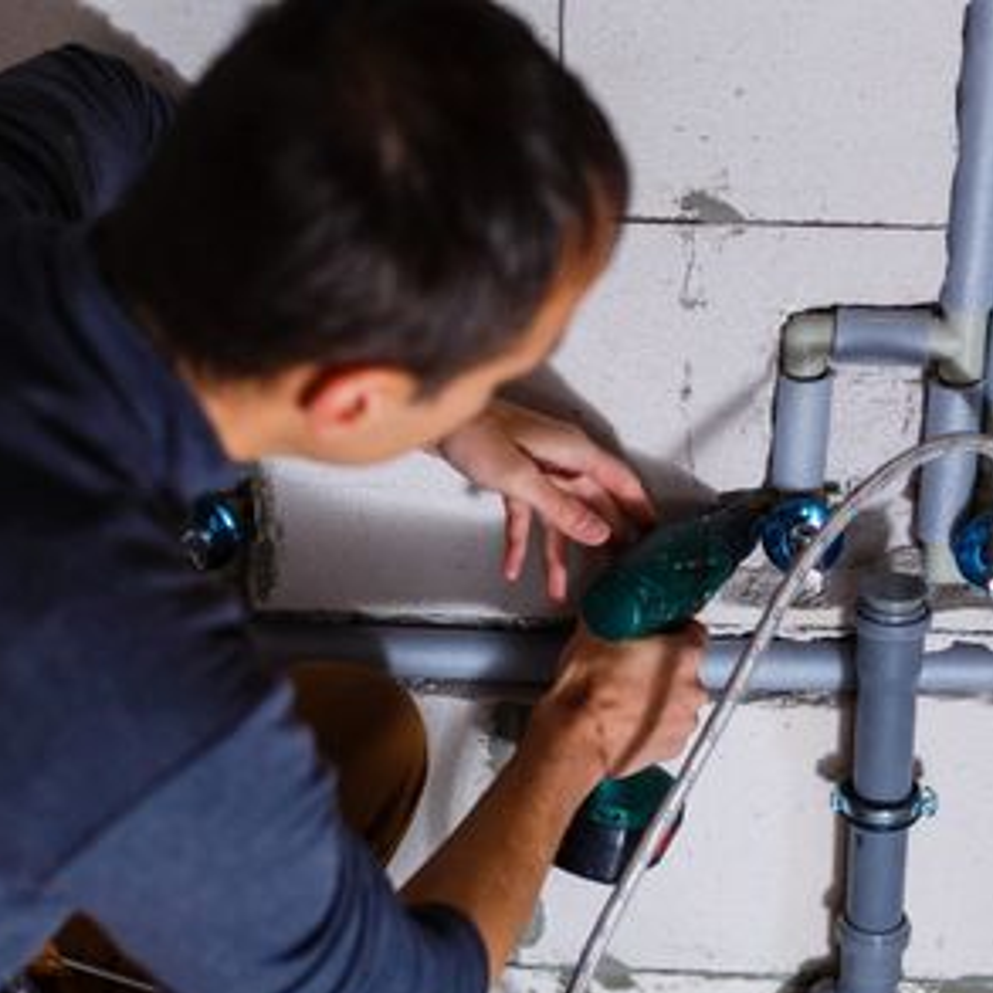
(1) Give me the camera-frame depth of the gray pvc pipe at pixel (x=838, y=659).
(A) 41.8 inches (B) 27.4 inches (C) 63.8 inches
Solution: (C) 63.8 inches
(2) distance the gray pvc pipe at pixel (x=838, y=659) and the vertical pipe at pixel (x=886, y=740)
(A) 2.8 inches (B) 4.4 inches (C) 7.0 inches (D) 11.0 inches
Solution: (A) 2.8 inches
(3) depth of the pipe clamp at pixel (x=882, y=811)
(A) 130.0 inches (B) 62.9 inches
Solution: (B) 62.9 inches
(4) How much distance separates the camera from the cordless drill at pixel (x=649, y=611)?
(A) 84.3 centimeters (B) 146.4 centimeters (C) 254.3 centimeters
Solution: (B) 146.4 centimeters
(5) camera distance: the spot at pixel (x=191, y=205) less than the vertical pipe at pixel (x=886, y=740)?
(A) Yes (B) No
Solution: (A) Yes
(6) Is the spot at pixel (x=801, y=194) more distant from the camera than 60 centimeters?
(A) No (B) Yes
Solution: (B) Yes
